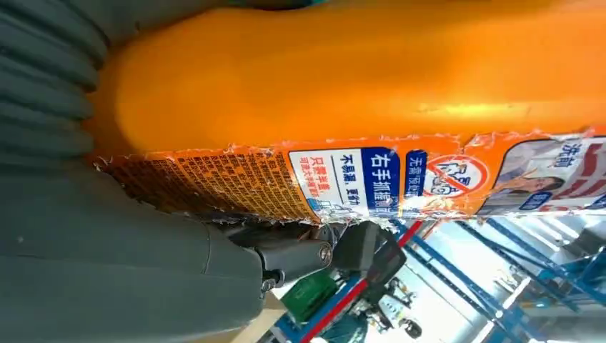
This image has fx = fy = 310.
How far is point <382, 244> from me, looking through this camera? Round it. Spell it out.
One hundred ninety-eight centimetres.
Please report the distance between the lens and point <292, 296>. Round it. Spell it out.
Two hundred thirty-one centimetres.
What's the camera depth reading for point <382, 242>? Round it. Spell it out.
One hundred ninety-eight centimetres.
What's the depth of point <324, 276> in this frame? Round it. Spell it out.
Two hundred thirty-six centimetres.
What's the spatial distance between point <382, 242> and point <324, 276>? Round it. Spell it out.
Sixty-one centimetres.
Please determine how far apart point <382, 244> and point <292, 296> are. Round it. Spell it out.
Eighty-two centimetres.
